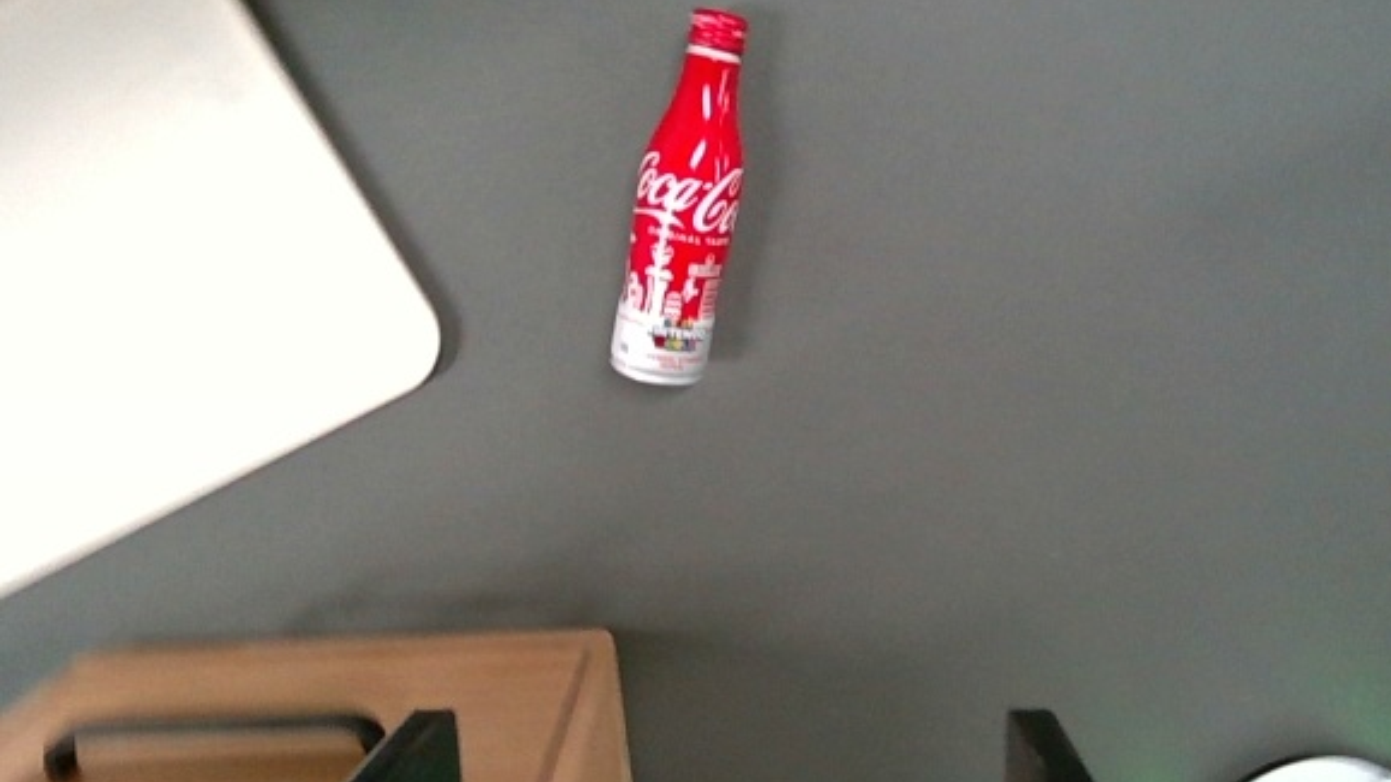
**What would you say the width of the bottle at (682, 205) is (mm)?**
52mm.

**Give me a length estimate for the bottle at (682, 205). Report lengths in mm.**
186mm.

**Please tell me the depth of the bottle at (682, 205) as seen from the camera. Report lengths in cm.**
44.9cm.

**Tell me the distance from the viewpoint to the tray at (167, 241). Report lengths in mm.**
495mm.

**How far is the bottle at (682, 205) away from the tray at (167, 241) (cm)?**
28.7cm.

